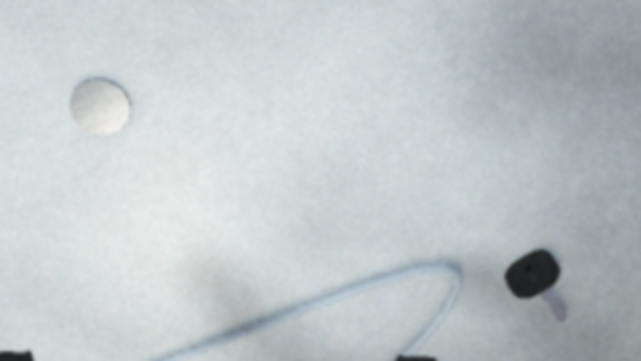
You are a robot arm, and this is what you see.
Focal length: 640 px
**Question:** The coin at x=101, y=105 vs the key at x=535, y=280: is the first one farther from the camera?
**Answer:** no

**Question:** From where this photo was taken, how far away is the spot at x=499, y=139 (metres)? No need to be exact.
**Answer:** 0.24

**Question:** Which of the spot at x=113, y=194 and the spot at x=158, y=308 is at the front, depth-wise?
**Answer:** spot at x=113, y=194

**Question:** Work out how far the spot at x=425, y=166 is from the camera's viewpoint. Give it in metres. No need to be exact.
**Answer:** 0.24

